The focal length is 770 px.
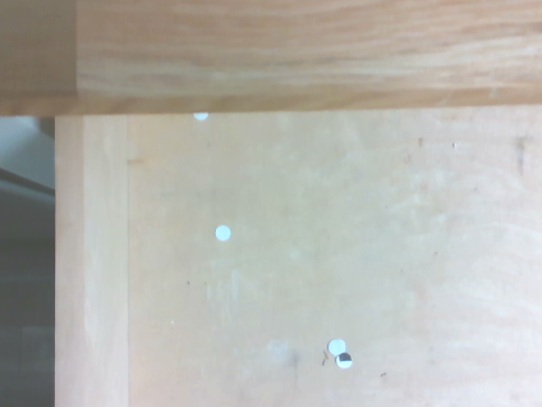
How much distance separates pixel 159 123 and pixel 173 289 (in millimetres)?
89

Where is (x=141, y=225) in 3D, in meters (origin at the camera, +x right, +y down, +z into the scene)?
(-0.069, 0.012, 0.410)

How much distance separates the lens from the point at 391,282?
407 millimetres

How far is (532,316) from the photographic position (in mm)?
404

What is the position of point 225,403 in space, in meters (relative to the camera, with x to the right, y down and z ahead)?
(-0.024, 0.105, 0.405)

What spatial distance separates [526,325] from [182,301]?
0.179 metres

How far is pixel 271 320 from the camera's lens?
16.02 inches

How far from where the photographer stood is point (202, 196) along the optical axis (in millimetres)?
410

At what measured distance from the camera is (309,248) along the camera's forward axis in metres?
0.409

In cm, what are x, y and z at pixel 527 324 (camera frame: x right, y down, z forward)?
(13.3, 6.3, 40.4)

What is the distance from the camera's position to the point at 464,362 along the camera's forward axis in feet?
1.326

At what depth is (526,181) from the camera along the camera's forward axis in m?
0.407

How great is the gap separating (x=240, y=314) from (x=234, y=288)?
1.4 cm

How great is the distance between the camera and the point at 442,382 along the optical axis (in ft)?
1.325

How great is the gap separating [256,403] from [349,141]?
146 mm

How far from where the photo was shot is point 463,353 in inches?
15.92

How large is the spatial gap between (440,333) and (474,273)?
36 millimetres

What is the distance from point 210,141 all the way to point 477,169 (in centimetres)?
14.1
